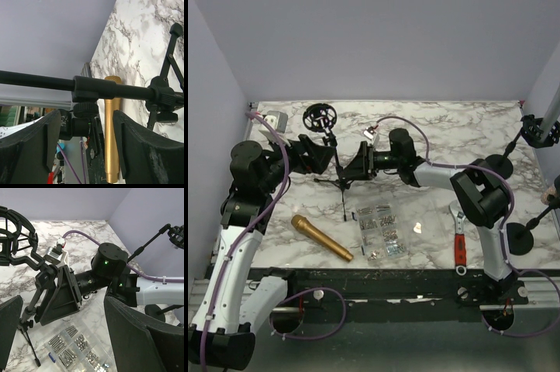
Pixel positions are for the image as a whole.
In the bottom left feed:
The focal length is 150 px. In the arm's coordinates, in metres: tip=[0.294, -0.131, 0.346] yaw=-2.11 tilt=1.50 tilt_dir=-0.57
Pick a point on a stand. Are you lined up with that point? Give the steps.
Stand: pixel (43, 278)
Where the gripper would land if lowered vertically: (20, 355)
Offset right in the picture: about -0.017 m (measured in the arm's xy plane; from this camera angle, the point appears right of the landing spot)
Offset up in the picture: about 0.041 m
Picture right, in the arm's axes = (cos(yaw), sin(yaw)) = (cos(-2.11), sin(-2.11)) = (-0.513, -0.858)
Picture up, in the arm's axes = (-sin(yaw), cos(yaw)) = (0.858, -0.513)
Move = offset right * picture right + offset up * picture up = -0.017 * (-0.513, -0.858) + 0.041 * (0.858, -0.513) = (0.044, -0.006) m
New position = tip + move = (0.294, -0.131) + (0.044, -0.006) = (0.338, -0.137) m
Distance to move = sqrt(0.044^2 + (-0.006)^2) = 0.044 m
Lined up (within 0.02 m)? 0.044 >= 0.02, so no
